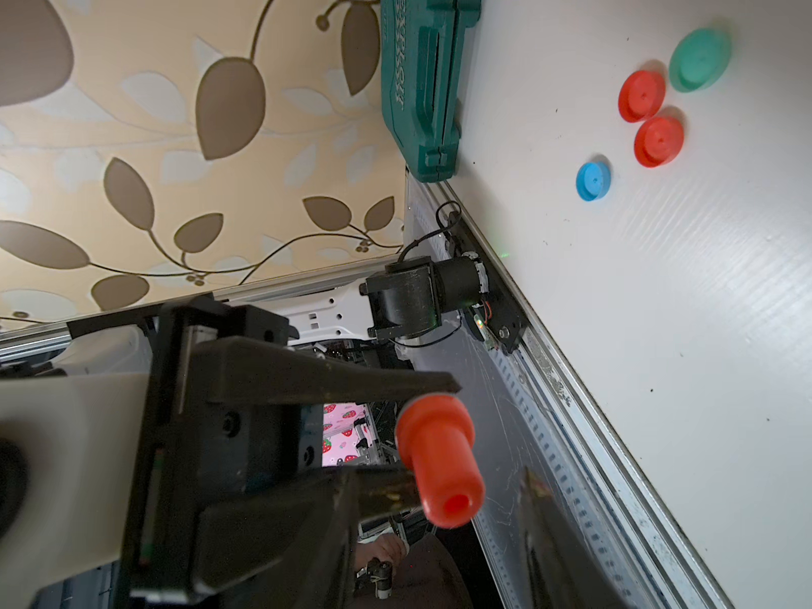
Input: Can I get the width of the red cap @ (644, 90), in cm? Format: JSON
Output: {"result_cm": 2.5}
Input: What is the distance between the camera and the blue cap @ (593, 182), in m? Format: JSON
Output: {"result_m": 0.242}
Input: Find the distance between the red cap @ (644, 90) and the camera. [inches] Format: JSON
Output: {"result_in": 7.7}
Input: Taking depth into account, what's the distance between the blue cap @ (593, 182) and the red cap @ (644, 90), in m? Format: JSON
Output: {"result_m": 0.059}
